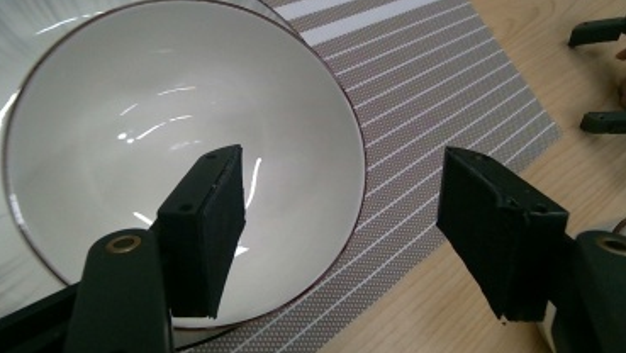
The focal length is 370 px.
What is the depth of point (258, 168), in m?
0.196
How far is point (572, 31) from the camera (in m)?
0.349
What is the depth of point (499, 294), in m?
0.077
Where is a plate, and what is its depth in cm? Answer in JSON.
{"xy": [182, 78], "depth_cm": 19.6}
